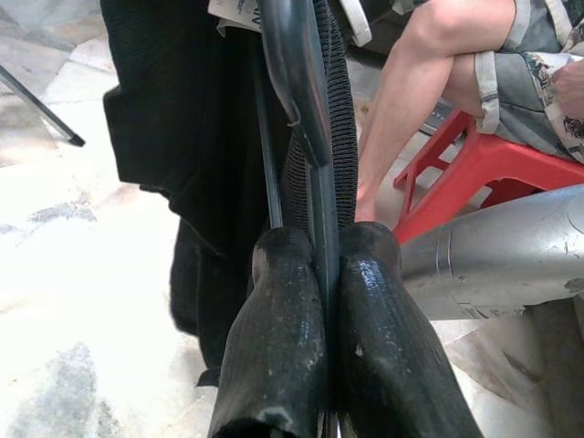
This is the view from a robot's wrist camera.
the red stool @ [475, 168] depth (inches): 28.3
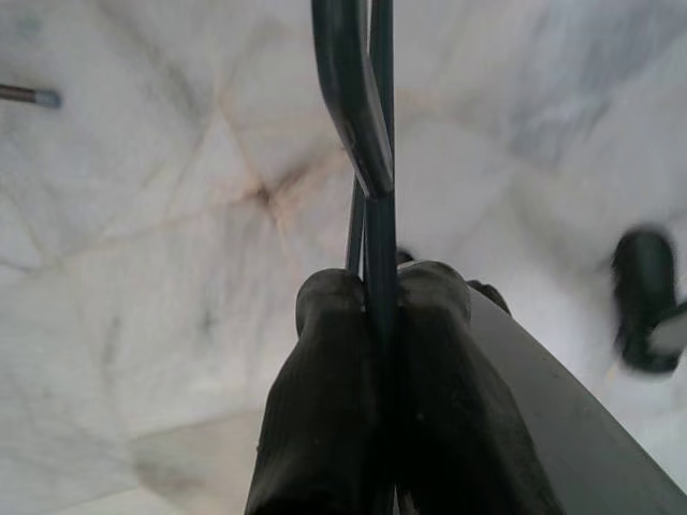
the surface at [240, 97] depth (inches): 22.8
